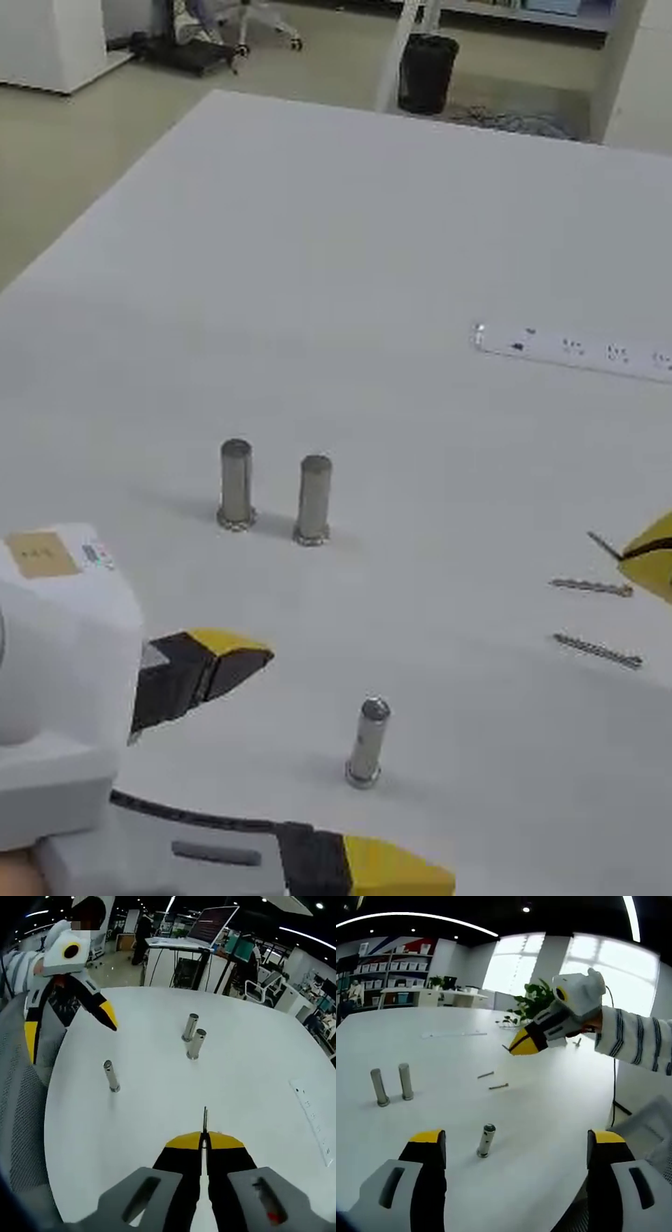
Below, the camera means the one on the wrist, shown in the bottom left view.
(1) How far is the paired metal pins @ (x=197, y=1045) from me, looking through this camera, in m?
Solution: 0.277m
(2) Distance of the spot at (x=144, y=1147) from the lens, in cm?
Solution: 18.7cm
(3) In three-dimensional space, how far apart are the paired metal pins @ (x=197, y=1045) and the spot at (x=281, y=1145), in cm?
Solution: 26.8cm
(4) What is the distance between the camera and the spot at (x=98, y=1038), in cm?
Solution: 30.6cm
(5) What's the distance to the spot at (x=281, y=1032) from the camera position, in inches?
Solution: 18.5in
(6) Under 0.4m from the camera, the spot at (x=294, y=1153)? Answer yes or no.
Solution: Yes
